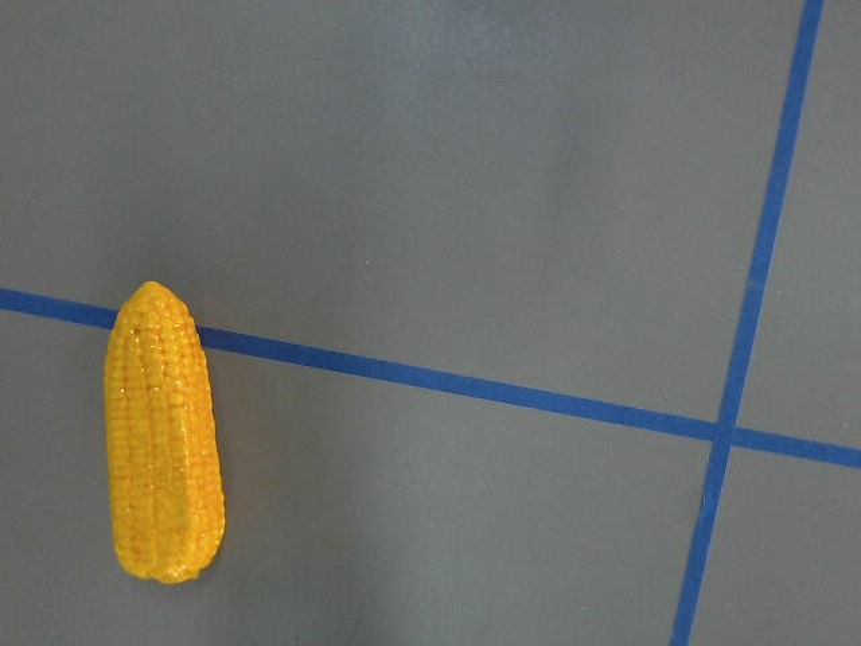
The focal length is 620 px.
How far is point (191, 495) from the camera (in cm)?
27.2
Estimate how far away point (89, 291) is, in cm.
30.3
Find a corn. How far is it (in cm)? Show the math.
Pixel: (163, 456)
Edges: (150, 281), (173, 582)
Size in pixels = √((173 − 150)² + (582 − 281)²) = 302 px
True size ≈ 13.5 cm
Distance from the camera = focal length × true size / size in pixels = 620 × 13.5 / 302 = 27.7 cm
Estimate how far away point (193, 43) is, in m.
0.300
